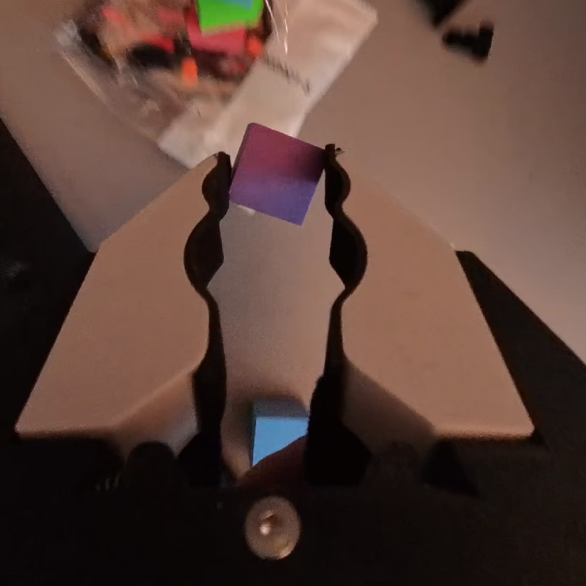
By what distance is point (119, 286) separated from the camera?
3.33 inches

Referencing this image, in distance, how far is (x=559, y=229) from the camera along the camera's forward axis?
10.25 inches

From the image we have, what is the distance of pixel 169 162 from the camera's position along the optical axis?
224mm

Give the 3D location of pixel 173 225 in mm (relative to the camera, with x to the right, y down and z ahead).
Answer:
(-25, -15, 98)

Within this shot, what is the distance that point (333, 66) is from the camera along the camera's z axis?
0.222 m

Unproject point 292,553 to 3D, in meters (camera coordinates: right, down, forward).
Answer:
(0.000, 0.025, 0.055)

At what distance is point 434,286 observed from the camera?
87mm

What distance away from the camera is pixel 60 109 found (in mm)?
213

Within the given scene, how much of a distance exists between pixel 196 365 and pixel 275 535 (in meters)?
0.026

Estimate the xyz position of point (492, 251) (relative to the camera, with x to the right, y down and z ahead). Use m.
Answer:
(0.106, -0.025, 0.256)

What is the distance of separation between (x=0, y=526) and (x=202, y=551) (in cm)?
2.4

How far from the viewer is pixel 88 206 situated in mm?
220

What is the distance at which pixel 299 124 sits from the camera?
220mm

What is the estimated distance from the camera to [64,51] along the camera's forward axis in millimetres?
203
